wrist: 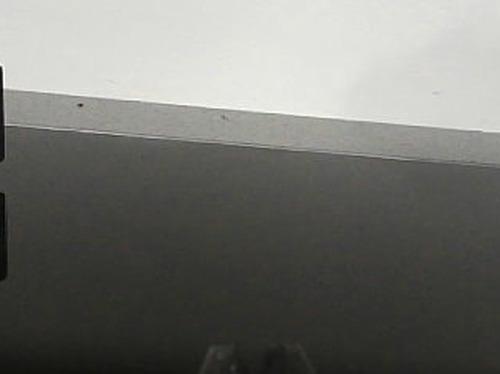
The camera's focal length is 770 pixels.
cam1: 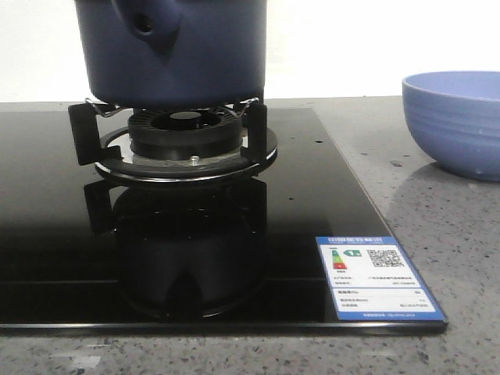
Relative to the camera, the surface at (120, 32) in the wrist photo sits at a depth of 550 mm.
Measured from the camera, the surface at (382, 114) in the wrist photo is 577 mm away.
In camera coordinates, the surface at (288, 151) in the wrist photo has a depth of 497 mm.
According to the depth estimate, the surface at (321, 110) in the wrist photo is 576 mm from the camera.
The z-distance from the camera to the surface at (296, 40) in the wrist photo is 555 mm.
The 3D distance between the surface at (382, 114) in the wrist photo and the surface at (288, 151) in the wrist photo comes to 114 mm.
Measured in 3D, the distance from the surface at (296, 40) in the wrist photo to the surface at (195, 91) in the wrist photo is 82 mm.
